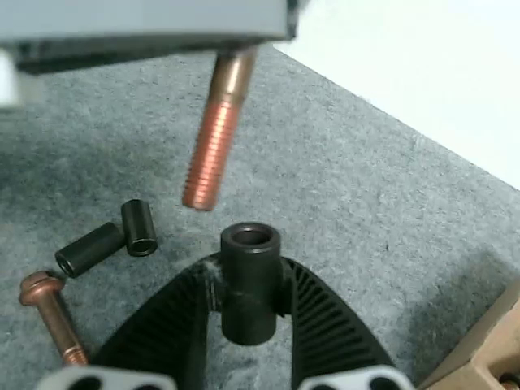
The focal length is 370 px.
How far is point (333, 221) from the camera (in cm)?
29.2
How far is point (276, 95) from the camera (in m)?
0.41
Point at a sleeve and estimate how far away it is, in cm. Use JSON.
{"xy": [250, 286], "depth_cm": 11.1}
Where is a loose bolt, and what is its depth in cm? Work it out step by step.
Pixel: (51, 318)
Endpoints: (36, 272), (64, 363)
Apparent size = sqrt((64 - 36)^2 + (363 - 272)^2) = 95 px
Real size: about 4.9 cm
Distance from the camera = focal length * real size / apparent size = 370 * 4.9 / 95 = 19.1 cm
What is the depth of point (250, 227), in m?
0.12
